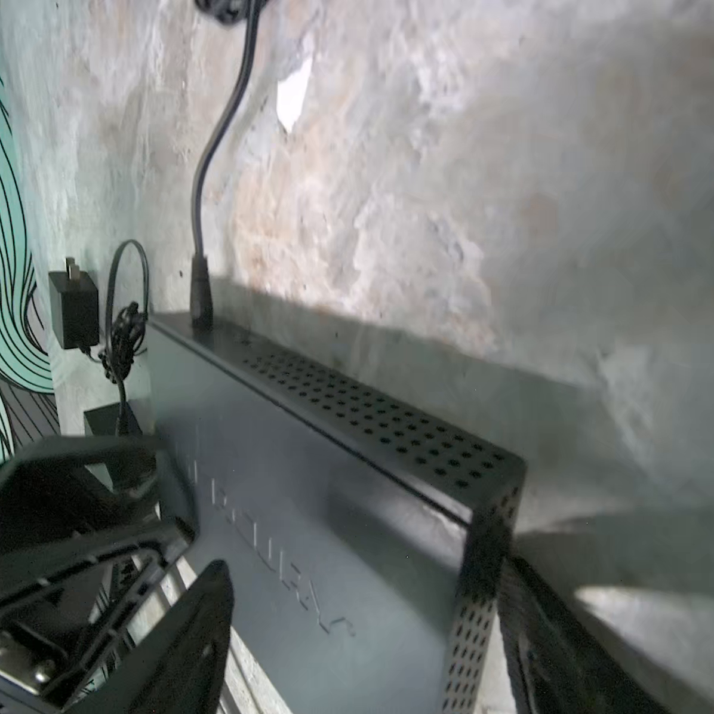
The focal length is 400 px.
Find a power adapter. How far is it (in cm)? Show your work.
Position in the image: (70, 285)
Edges: (71, 257), (76, 347)
Apparent size = √((76 - 71)² + (347 - 257)²) = 90 px
True size ≈ 6.7 cm
Depth = focal length × true size / apparent size = 400 × 6.7 / 90 = 29.8 cm
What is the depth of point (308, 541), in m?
0.11
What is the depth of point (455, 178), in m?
0.09
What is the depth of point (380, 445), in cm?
8.9
